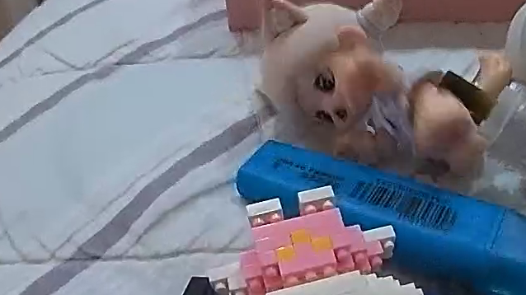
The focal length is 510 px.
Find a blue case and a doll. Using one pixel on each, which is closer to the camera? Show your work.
Blue case: at (503, 254), depth: about 11.6 cm
Doll: at (324, 67), depth: about 14.1 cm
Depths: 11.6 < 14.1
Closer to the camera: blue case
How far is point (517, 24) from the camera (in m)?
0.172
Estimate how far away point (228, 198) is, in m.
0.147
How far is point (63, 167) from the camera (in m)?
0.155
